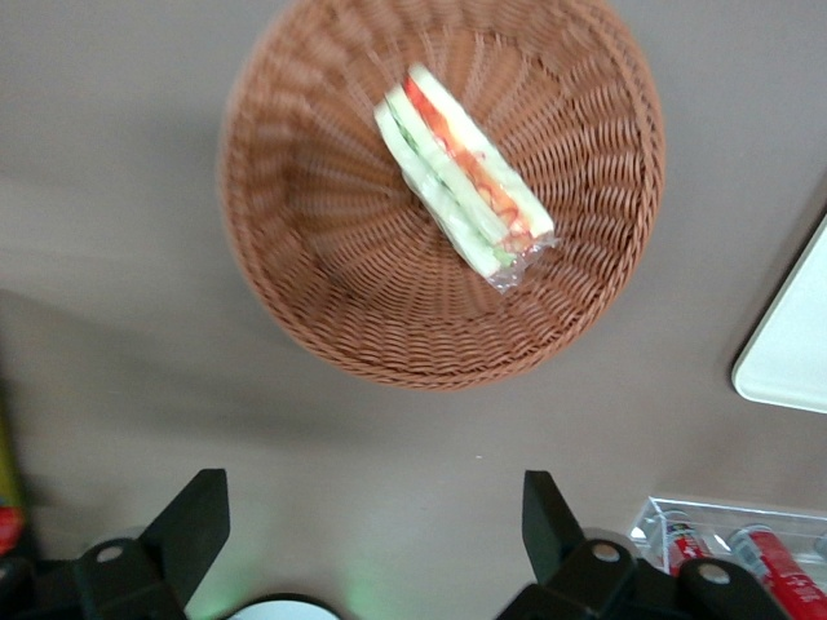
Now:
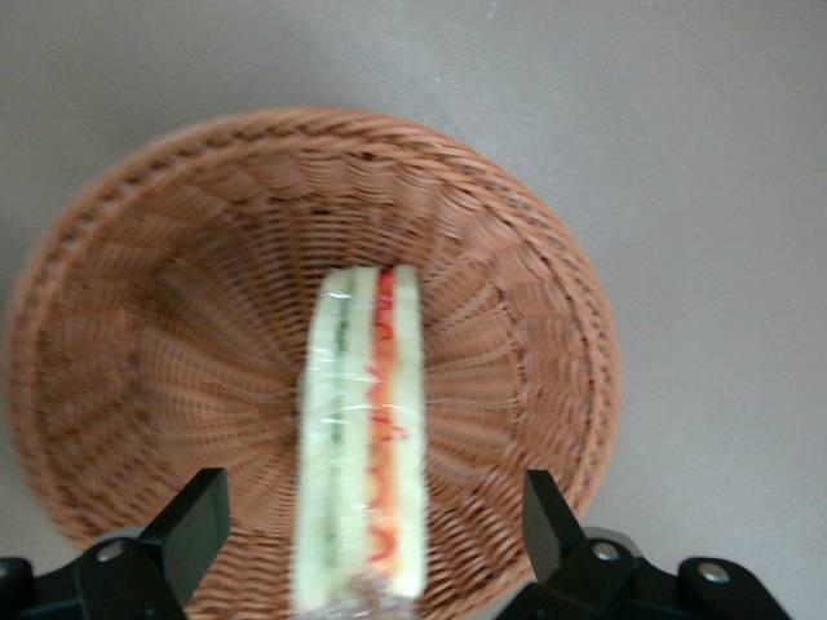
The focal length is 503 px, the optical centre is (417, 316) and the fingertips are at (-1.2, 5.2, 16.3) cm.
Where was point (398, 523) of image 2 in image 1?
[512, 197]
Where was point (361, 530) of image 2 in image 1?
[494, 218]
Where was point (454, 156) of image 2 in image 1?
out of view
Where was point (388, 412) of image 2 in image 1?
[464, 152]
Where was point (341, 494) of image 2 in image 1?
[471, 211]
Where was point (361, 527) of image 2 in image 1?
[493, 216]
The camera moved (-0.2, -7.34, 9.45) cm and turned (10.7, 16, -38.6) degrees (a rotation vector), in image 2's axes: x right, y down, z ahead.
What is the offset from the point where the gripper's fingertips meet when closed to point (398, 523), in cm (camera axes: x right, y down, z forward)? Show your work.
In image 1: (512, 197)
Lens distortion: small
With the camera's turn undone = (512, 197) rotated by (-10.7, -16, 38.6) degrees = (401, 325)
Disparity in y = 325 - 523 = -198 px
Pixels from centre = 325 - 316 = 9 px
Depth = (focal length * move down - pixels from centre * move ahead) / disparity = (503 * (-7.34) - 9 * 9.45) / (-198) = (-3692.02 - 85.05) / (-198) = -3777.07 / (-198) = 19.1 cm
Right of the camera = (x - centre x) * depth / focal length = (398 - 417) * 19.1 / 503 = -0.7 cm
Down from the camera = (y - centre y) * depth / focal length = (523 - 316) * 19.1 / 503 = 7.9 cm
From the fingertips = (right, down, depth) - fingertips = (-0.7, 7.9, 19.1) - (-1.2, 5.2, 16.3) = (0.5, 2.7, 2.8) cm
Would the fingertips close on that exact spot? no
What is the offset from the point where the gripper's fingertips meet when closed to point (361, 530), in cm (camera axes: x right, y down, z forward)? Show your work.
In image 1: (494, 218)
Lens distortion: small
With the camera's turn undone = (494, 218) rotated by (-10.7, -16, 38.6) degrees = (375, 330)
Disparity in y = 330 - 530 = -200 px
Pixels from centre = 330 - 316 = 14 px
Depth = (focal length * move down - pixels from centre * move ahead) / disparity = (503 * (-7.34) - 14 * 9.45) / (-200) = (-3692.02 - 132.3) / (-200) = -3824.32 / (-200) = 19.1 cm
Right of the camera = (x - centre x) * depth / focal length = (361 - 417) * 19.1 / 503 = -2.1 cm
Down from the camera = (y - centre y) * depth / focal length = (530 - 316) * 19.1 / 503 = 8.1 cm
From the fingertips = (right, down, depth) - fingertips = (-2.1, 8.1, 19.1) - (-1.2, 5.2, 16.3) = (-0.9, 2.9, 2.8) cm
Would the fingertips close on that exact spot? no
